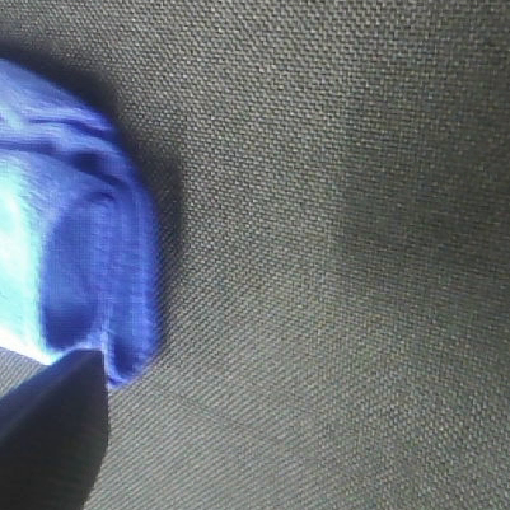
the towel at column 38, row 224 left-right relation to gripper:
Left.
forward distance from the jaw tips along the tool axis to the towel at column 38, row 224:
6.1cm.
